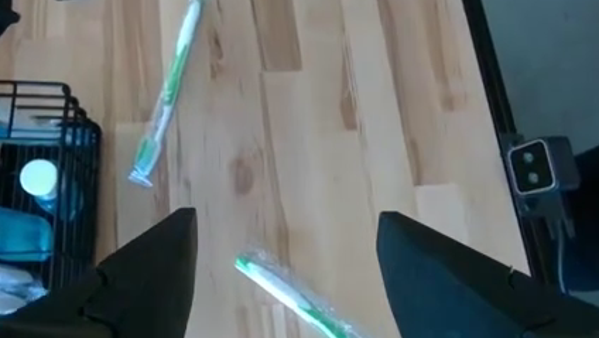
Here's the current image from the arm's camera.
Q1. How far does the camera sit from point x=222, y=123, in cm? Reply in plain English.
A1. From where the picture was taken, point x=222, y=123 is about 41 centimeters away.

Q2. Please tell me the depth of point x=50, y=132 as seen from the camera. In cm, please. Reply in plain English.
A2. The distance between the lens and point x=50, y=132 is 32 centimeters.

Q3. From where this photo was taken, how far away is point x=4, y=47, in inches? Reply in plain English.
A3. Relative to the camera, point x=4, y=47 sits at a depth of 15 inches.

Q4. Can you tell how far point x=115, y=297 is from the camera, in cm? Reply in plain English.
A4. The range from the camera to point x=115, y=297 is 6 centimeters.

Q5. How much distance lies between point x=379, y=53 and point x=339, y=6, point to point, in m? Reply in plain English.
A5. The distance of point x=379, y=53 from point x=339, y=6 is about 0.06 meters.

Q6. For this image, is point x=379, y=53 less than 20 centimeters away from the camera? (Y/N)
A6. N

